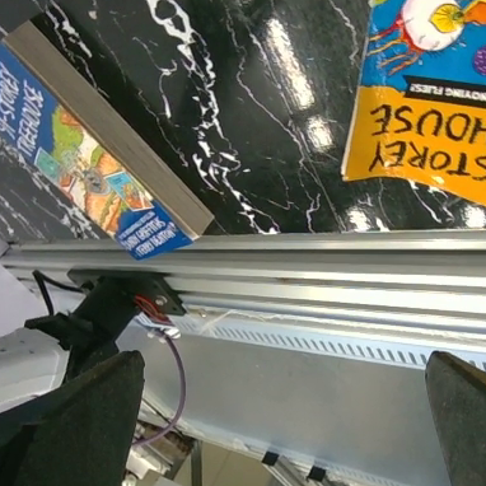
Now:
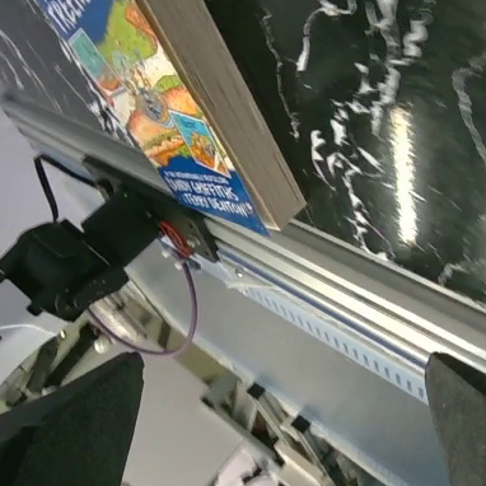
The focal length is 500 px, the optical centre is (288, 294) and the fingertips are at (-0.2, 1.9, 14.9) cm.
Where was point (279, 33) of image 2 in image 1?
[150, 99]
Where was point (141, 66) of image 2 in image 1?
[79, 153]
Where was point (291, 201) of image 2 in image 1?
[202, 216]
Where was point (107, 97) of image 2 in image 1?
[67, 194]
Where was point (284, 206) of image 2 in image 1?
[197, 220]
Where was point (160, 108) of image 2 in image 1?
[99, 179]
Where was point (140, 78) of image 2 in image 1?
[81, 163]
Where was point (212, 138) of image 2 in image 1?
[133, 181]
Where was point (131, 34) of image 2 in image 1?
[67, 132]
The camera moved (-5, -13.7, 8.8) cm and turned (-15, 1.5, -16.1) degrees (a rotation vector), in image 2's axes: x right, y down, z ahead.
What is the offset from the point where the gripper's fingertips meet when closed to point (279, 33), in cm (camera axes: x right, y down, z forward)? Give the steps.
Match in image 1: (150, 99)
Lens distortion: small
Without the rotation = (150, 99) rotated by (15, -1.5, 16.1) degrees = (202, -115)
Parallax in y = -115 - 33 = -148 px
Pixels from centre = -115 - 294 = -409 px
Depth = (focal length · move down - pixels from centre · move ahead) / parallax = (500 · (-13.7) - (-409) · 8.8) / (-148) = (-6850 - (-3599.2)) / (-148) = -3250.8 / (-148) = 22.0 cm
Right of the camera = (x - centre x) · depth / focal length = (279 - 288) · 22.0 / 500 = -0.4 cm
Down from the camera = (y - centre y) · depth / focal length = (33 - 294) · 22.0 / 500 = -11.5 cm
Offset = (right, down, depth) - fingertips = (-0.4, -11.5, 22.0) - (-0.2, 1.9, 14.9) = (-0.2, -13.4, 7.1) cm
Between the fingers? no
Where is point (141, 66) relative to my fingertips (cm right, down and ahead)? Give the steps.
Match in image 1: (79, 153)
Lens distortion: small
Without the rotation = (79, 153) rotated by (15, -1.5, 16.1) degrees = (108, -71)
Parallax in y = -71 - 66 = -137 px
Pixels from centre = -71 - 294 = -365 px
Depth = (focal length · move down - pixels from centre · move ahead) / parallax = (500 · (-13.7) - (-365) · 8.8) / (-137) = (-6850 - (-3212)) / (-137) = -3638 / (-137) = 26.6 cm
Right of the camera = (x - centre x) · depth / focal length = (141 - 288) · 26.6 / 500 = -7.8 cm
Down from the camera = (y - centre y) · depth / focal length = (66 - 294) · 26.6 / 500 = -12.1 cm
Offset = (right, down, depth) - fingertips = (-7.8, -12.1, 26.6) - (-0.2, 1.9, 14.9) = (-7.6, -14.0, 11.7) cm
Between the fingers? no
